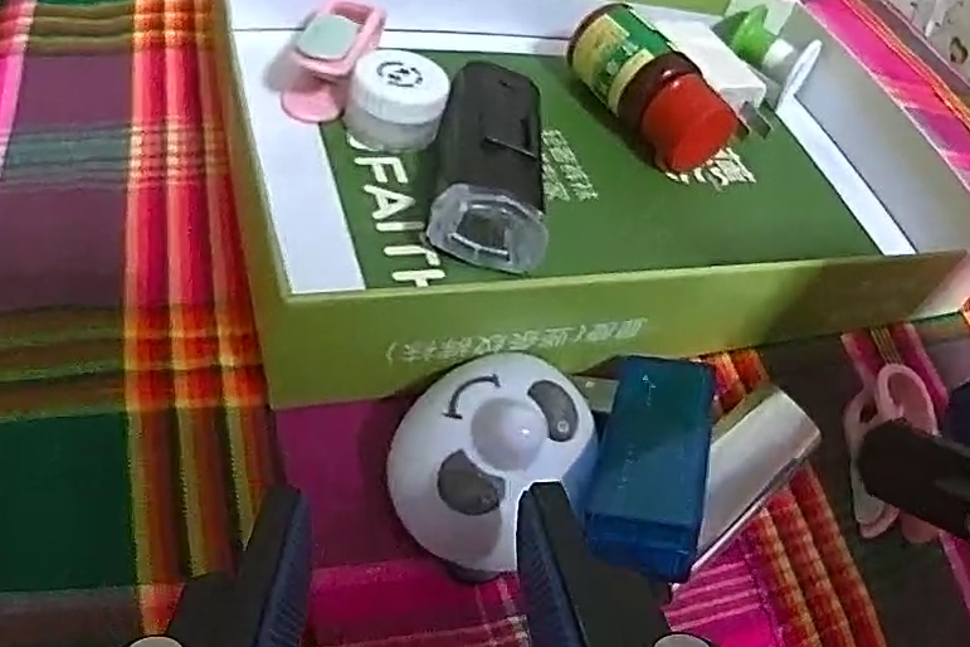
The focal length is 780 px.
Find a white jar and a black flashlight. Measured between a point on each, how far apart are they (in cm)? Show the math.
White jar: pixel (400, 97), depth: about 20.0 cm
Black flashlight: pixel (492, 170), depth: about 18.3 cm
Offset in the image plane: about 3.2 cm
Depth offset = 20.0 - 18.3 = 1.7 cm
Straight-line distance = sqrt(offset in the image plane^2 + depth offset^2) = sqrt(3.2^2 + 1.7^2) = 3.6 cm
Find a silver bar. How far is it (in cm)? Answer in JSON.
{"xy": [756, 472], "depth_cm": 16.1}
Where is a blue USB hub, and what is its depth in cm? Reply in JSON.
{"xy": [649, 472], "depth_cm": 13.8}
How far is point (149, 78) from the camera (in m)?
0.218
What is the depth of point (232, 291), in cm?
17.3
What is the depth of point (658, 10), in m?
0.272
